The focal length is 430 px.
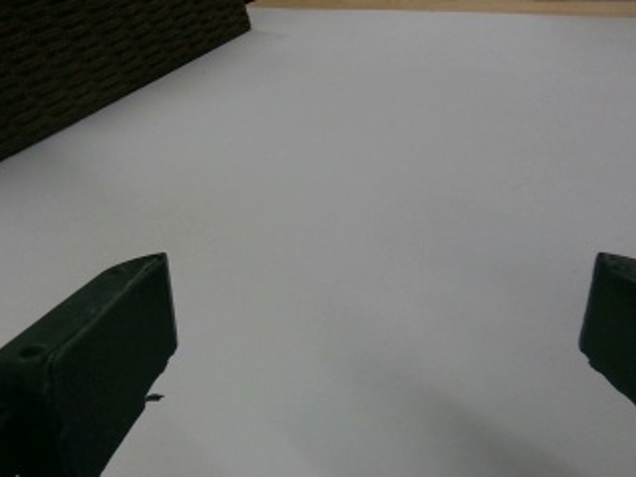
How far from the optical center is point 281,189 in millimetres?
257

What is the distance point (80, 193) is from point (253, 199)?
14.4cm

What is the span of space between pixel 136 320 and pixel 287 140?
237 mm

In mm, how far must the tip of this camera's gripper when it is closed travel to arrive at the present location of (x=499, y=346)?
73

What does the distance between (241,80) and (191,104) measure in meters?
0.05

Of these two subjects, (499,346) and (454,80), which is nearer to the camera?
(499,346)

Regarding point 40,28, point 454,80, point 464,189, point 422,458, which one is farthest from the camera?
point 40,28

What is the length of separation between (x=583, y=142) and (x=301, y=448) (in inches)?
8.12

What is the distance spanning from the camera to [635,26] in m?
0.30

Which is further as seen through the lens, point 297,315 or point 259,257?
point 259,257

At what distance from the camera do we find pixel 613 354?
7.0 cm

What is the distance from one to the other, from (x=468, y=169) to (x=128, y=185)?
226 millimetres

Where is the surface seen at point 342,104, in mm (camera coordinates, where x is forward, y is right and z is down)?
(320, 19, -100)

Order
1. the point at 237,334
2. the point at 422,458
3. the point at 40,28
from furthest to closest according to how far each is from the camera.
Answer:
1. the point at 40,28
2. the point at 237,334
3. the point at 422,458

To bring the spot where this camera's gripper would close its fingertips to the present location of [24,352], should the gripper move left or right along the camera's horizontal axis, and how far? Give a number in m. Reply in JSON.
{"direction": "left", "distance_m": 0.054}

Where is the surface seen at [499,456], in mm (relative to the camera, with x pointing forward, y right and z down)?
(127, 55, 66)

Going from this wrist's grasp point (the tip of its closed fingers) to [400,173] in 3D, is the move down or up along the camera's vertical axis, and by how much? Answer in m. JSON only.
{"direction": "up", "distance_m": 0.043}

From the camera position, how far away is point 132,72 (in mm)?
442

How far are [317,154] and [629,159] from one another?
0.17 metres

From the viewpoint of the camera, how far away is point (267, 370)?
17.0cm

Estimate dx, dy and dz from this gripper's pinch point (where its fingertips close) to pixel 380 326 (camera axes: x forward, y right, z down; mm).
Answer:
(60, 11, 29)

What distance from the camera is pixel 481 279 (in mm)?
176

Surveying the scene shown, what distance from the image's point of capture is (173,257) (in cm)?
23.6

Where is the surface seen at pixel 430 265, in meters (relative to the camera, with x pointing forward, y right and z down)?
(0.188, 0.049, 0.012)

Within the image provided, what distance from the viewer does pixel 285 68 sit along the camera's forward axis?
40.2 centimetres

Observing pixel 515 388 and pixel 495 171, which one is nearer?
pixel 515 388

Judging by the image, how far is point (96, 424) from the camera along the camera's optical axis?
0.07 metres
